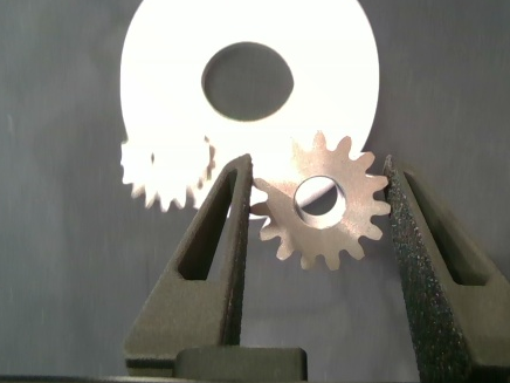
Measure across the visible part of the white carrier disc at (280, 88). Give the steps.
Actual size ≈ 13.6 cm
Opposite edges: (121, 88), (378, 88)
Apparent size = 378 - 121 = 257 px
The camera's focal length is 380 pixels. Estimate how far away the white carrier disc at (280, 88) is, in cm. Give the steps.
Distance = focal length · actual size / apparent size = 380 · 13.6 / 257 = 20.1 cm
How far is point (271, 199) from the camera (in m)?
0.111
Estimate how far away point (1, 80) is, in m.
0.209
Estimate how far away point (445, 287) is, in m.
0.076
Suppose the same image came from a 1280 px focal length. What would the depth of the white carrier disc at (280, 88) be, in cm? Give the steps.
Distance = focal length · actual size / apparent size = 1280 · 13.6 / 257 = 67.7 cm
